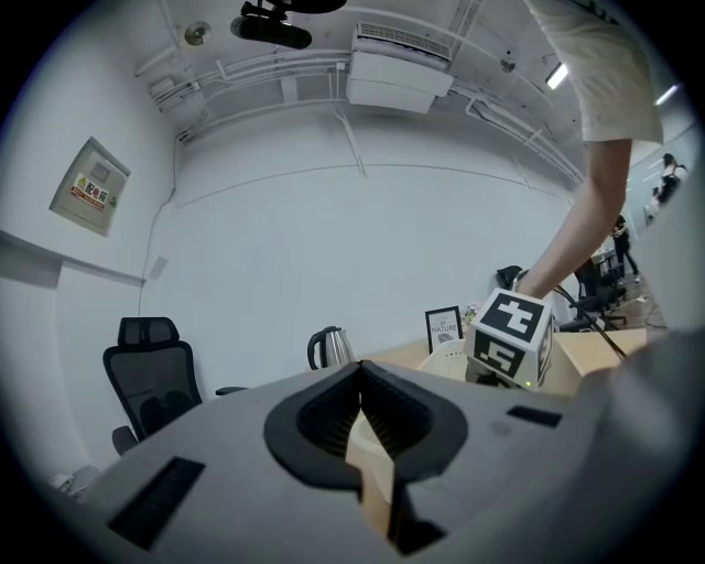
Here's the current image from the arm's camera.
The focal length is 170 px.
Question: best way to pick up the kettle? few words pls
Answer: By the handle, keep it upright.

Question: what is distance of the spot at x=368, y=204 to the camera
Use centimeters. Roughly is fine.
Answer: 112

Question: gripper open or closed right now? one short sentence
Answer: The gripper looks closed, with its fingertips together.

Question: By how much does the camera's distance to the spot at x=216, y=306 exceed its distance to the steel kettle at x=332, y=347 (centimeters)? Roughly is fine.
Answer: 21

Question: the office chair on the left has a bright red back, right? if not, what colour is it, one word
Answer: Black.

